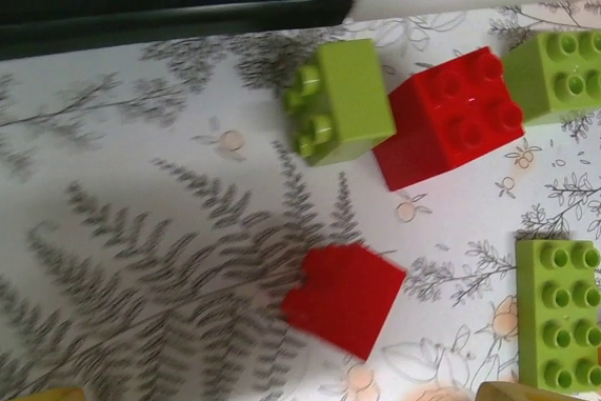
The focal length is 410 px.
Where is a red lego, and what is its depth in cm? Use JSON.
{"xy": [455, 111], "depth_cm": 12.6}
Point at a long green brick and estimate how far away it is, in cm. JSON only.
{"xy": [554, 73], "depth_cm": 16.1}
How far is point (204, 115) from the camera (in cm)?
14.6
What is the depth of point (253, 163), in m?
0.15
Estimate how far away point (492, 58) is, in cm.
12.6
